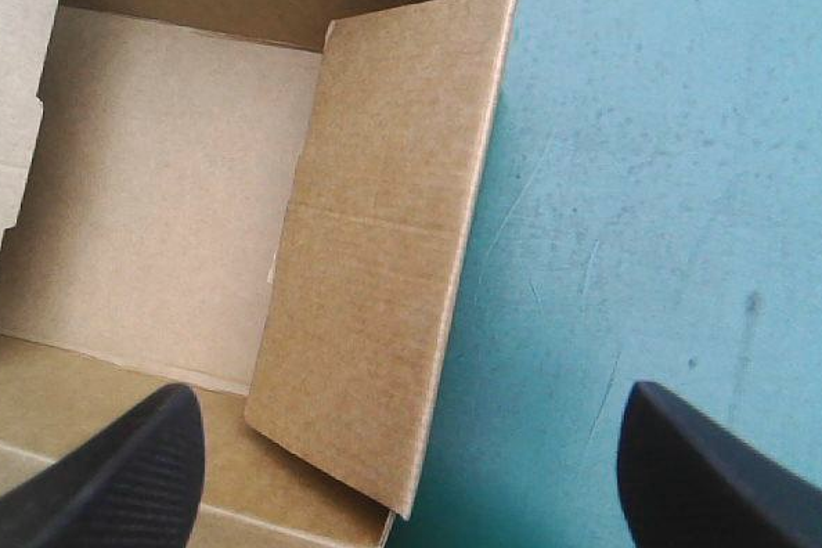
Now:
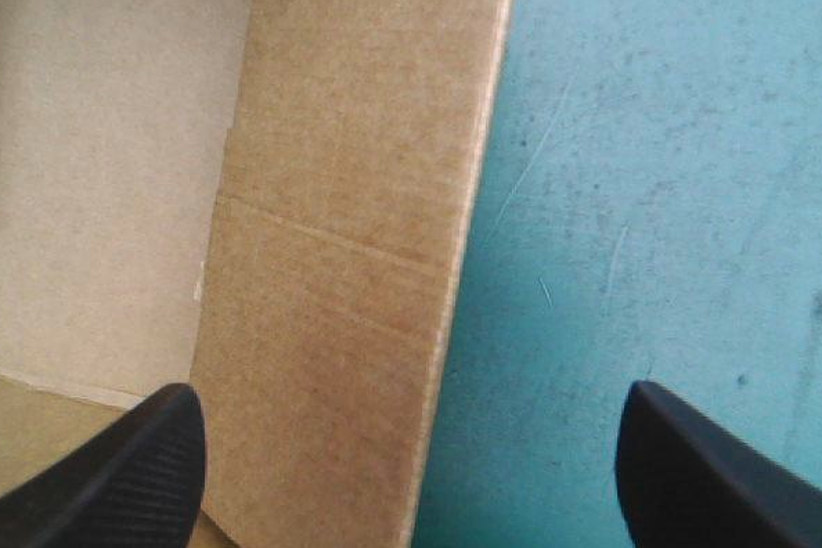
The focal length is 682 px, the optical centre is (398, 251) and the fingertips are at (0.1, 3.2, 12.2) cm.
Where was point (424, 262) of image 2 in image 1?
[442, 229]
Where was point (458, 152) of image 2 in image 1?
[467, 154]
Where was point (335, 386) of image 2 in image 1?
[376, 325]
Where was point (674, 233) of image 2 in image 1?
[636, 246]
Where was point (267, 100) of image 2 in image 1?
[330, 132]
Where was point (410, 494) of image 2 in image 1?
[429, 389]
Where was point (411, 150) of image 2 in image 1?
[435, 156]
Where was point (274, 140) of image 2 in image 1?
[335, 160]
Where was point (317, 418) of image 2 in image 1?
[362, 350]
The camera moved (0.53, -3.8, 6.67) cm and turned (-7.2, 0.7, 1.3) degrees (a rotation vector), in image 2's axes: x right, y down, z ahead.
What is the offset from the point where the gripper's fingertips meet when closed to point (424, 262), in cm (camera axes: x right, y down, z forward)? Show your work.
In image 1: (442, 229)
Lens distortion: small
Without the rotation = (442, 229) rotated by (7.2, -0.7, -1.3) degrees = (433, 142)
Parallax in y = 142 − 262 = -120 px
Pixels from centre = 142 − 251 = -109 px
Depth = (focal length × move down − pixels from centre × move ahead) / parallax = (682 × (-3.8) − (-109) × 6.67) / (-120) = (-2591.6 − (-727.03)) / (-120) = -1864.57 / (-120) = 15.5 cm
Right of the camera = (x − centre x) × depth / focal length = (424 − 398) × 15.5 / 682 = 0.6 cm
Down from the camera = (y − centre y) × depth / focal length = (262 − 251) × 15.5 / 682 = 0.2 cm
From the fingertips = (right, down, depth) − fingertips = (0.6, 0.2, 15.5) − (0.1, 3.2, 12.2) = (0.5, -3.0, 3.3) cm
Would the fingertips close on that exact spot? no
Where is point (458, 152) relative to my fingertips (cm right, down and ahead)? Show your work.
In image 1: (467, 154)
Lens distortion: small
Without the rotation = (467, 154) rotated by (7.2, -0.7, -1.3) degrees = (457, 63)
Parallax in y = 63 − 152 = -89 px
Pixels from centre = 63 − 251 = -188 px
Depth = (focal length × move down − pixels from centre × move ahead) / parallax = (682 × (-3.8) − (-188) × 6.67) / (-89) = (-2591.6 − (-1253.96)) / (-89) = -1337.64 / (-89) = 15.0 cm
Right of the camera = (x − centre x) × depth / focal length = (458 − 398) × 15.0 / 682 = 1.3 cm
Down from the camera = (y − centre y) × depth / focal length = (152 − 251) × 15.0 / 682 = -2.2 cm
From the fingertips = (right, down, depth) − fingertips = (1.3, -2.2, 15.0) − (0.1, 3.2, 12.2) = (1.2, -5.4, 2.8) cm
Would the fingertips close on that exact spot? no
